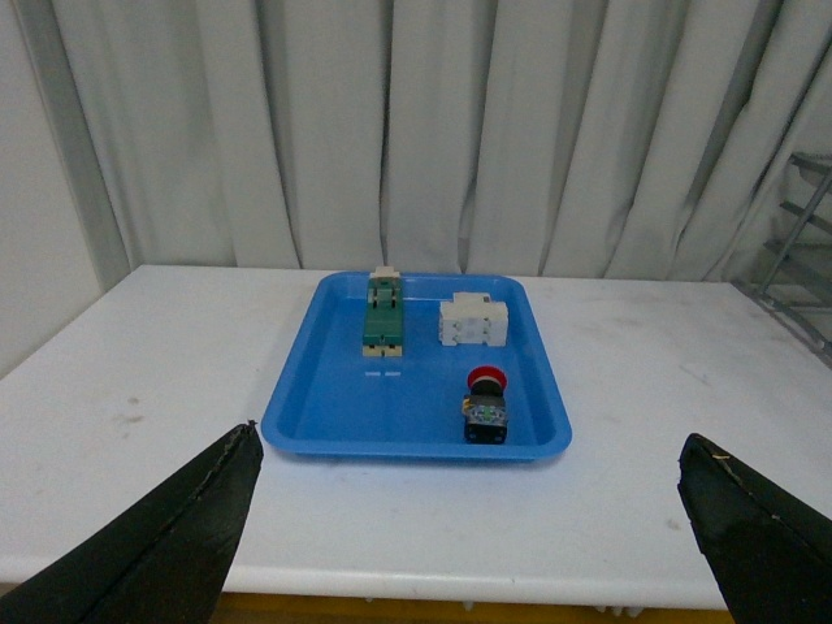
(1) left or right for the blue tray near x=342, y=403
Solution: Easy: left.
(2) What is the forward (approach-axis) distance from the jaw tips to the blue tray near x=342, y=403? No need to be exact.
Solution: Approx. 0.33 meters.
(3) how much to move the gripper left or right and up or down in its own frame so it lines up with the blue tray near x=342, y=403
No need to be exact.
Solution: You'd move 0.08 meters left and 0.26 meters down.
